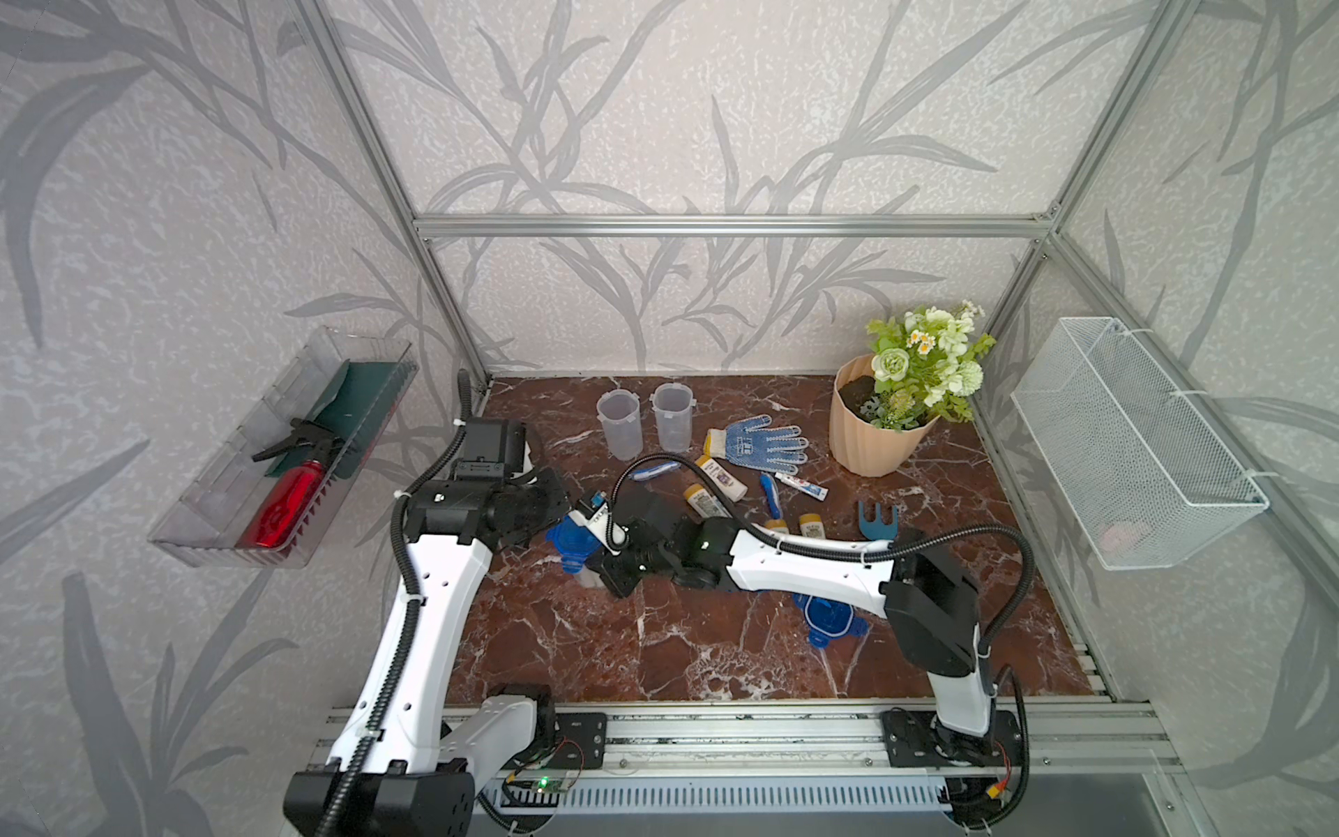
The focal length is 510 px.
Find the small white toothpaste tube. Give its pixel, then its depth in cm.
(821, 494), 101.6 cm
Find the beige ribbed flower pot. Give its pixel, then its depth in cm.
(866, 448), 95.2 cm
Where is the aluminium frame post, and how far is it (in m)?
(393, 190), 0.885 m
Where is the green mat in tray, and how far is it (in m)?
(349, 418), 0.722 m
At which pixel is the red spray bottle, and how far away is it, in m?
(281, 506), 0.597 m
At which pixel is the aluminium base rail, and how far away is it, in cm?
(680, 751), 74.9 cm
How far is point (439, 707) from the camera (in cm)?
42.2
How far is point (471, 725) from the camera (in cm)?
54.9
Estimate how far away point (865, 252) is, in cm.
103.4
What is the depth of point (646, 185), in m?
0.925
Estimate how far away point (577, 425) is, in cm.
114.0
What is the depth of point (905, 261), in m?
1.055
